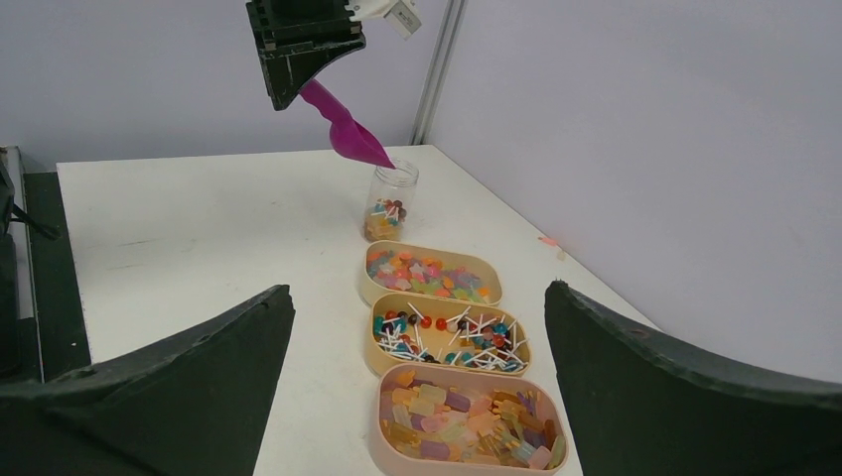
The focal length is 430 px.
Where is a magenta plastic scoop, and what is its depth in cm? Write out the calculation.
Pixel: (354, 143)
Edges: (332, 144), (355, 121)
Size in pixels = √((355 - 332)² + (144 - 121)²) = 33 px
Physical size ≈ 4.0 cm
Depth = focal length × physical size / size in pixels = 430 × 4.0 / 33 = 52.1 cm
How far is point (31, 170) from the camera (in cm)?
63.9
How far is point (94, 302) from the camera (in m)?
0.442
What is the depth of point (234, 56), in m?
0.720
